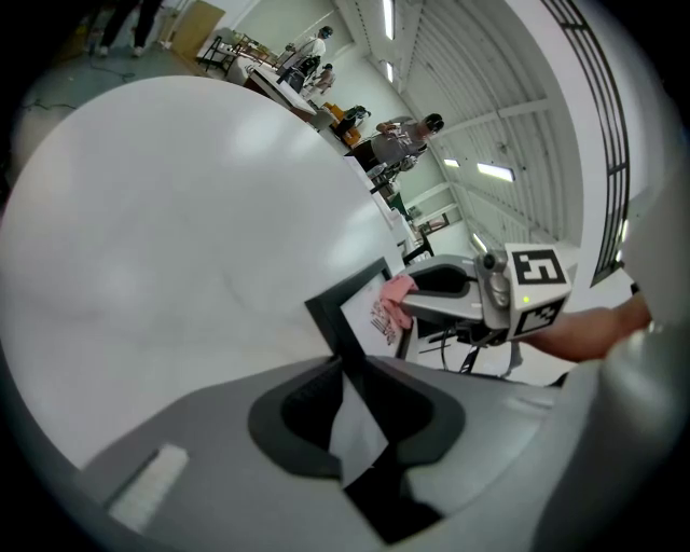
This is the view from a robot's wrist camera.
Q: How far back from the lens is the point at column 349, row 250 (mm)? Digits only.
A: 194
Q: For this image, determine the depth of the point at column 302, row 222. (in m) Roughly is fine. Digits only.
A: 0.14
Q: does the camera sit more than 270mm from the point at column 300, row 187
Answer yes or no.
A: No
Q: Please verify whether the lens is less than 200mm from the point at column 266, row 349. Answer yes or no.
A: Yes
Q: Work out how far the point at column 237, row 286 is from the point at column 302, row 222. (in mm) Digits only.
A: 86
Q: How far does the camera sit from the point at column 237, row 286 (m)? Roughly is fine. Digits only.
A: 0.08
